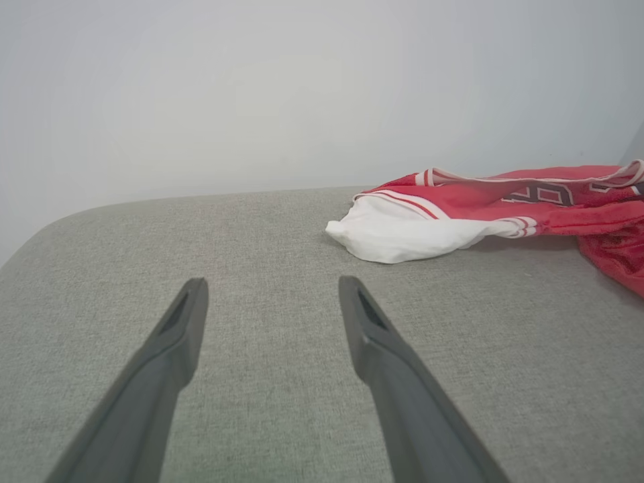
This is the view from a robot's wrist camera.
Find the plain pale wall. Give the pixel, then the depth in millimetres. Answer: <184, 101>, 449 mm
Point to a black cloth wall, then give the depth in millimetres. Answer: No black cloth wall in view, so I can't say.
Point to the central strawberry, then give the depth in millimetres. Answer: The camera can't see the central strawberry from here.
